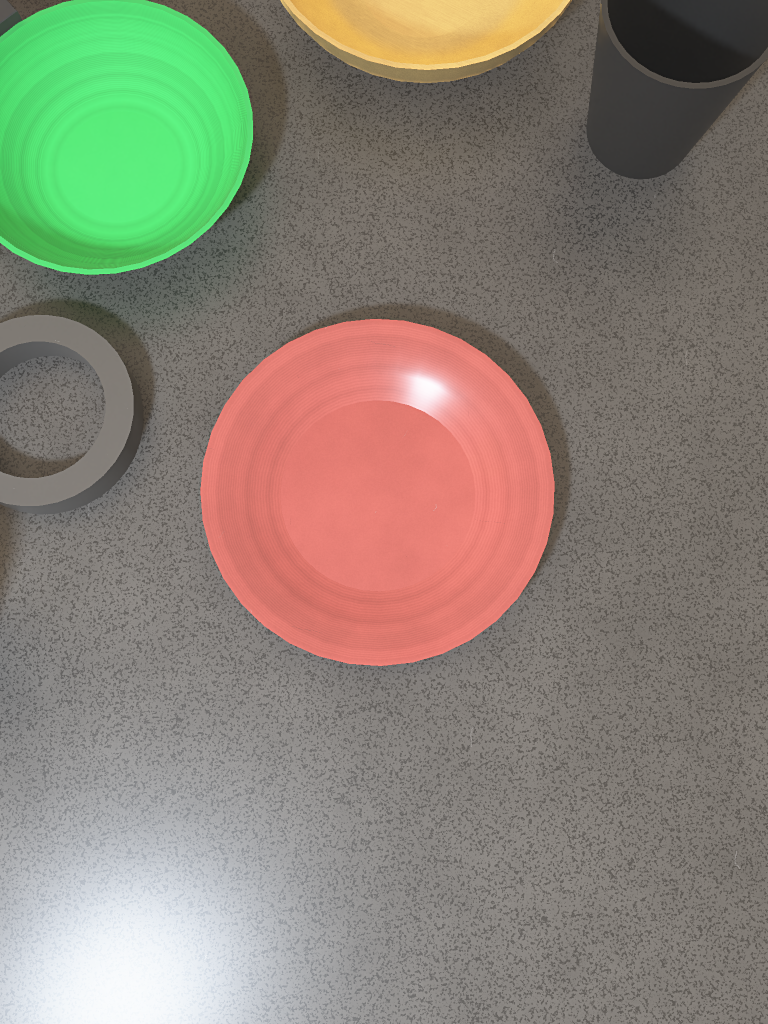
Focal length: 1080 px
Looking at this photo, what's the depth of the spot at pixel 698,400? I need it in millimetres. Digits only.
603
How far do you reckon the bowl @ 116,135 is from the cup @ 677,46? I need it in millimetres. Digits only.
323
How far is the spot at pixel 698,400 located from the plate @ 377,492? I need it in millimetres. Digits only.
187
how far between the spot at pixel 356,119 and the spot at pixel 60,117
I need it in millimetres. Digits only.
173
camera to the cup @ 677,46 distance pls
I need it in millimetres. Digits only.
601
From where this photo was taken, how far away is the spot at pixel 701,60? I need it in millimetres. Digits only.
597
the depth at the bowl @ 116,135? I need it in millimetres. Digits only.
630
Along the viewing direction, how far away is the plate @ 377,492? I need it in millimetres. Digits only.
590
